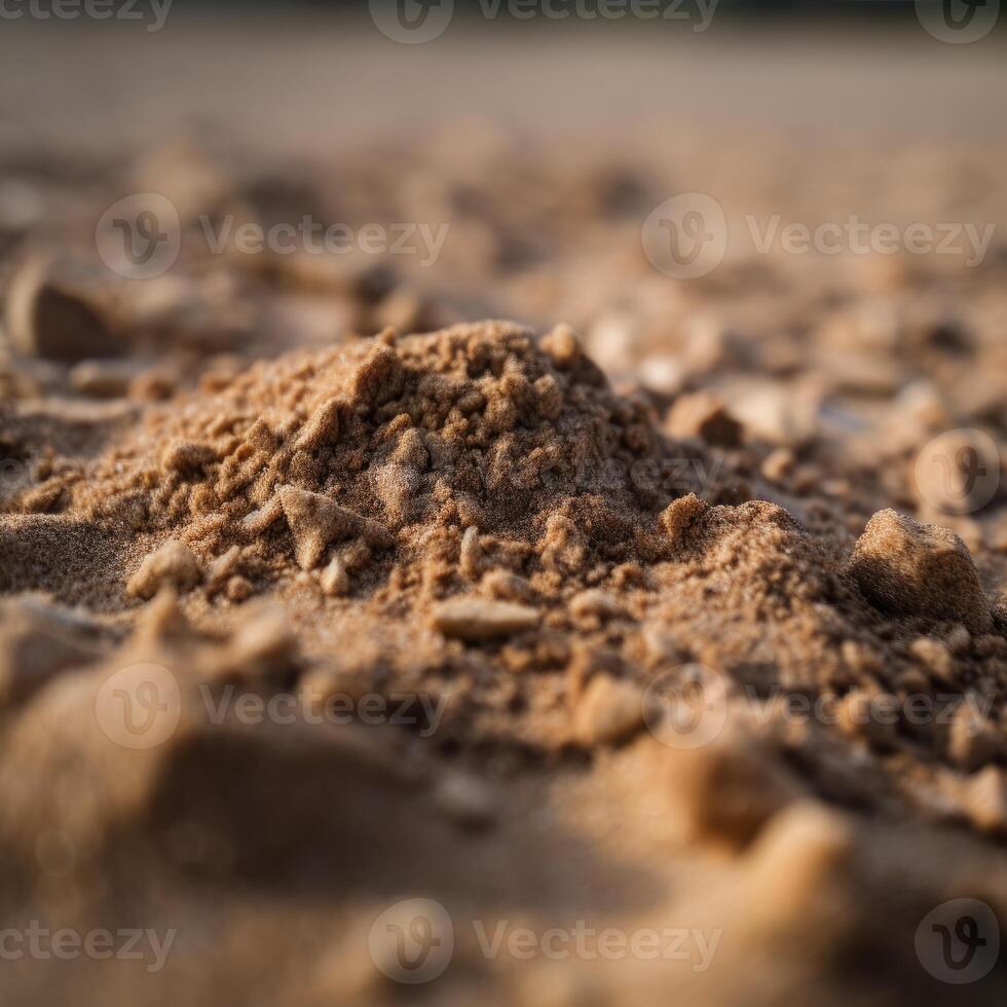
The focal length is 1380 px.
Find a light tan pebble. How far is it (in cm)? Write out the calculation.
Location: (919, 571)
Endpoints: (859, 538), (990, 612)
Apparent span = sqrt((990 - 859)^2 + (612 - 538)^2) = 150 px
True span ≈ 2.0 cm
Distance from the camera = focal length * true span / apparent span = 1380 * 2.0 / 150 = 18.4 cm
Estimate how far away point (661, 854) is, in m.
0.162
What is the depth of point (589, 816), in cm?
16.4
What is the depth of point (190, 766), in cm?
16.0
